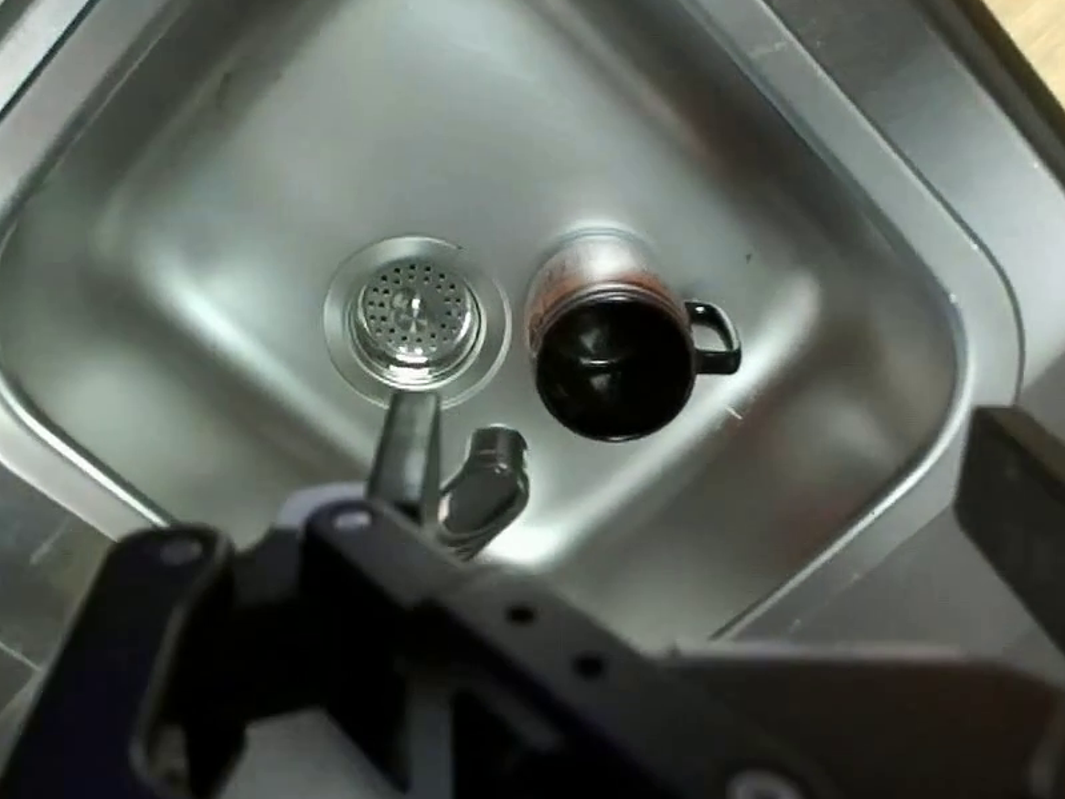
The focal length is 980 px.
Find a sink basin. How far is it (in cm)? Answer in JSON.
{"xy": [416, 64], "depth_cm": 55.6}
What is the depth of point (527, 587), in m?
0.097
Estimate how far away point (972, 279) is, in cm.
46.4
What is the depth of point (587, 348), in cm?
55.3
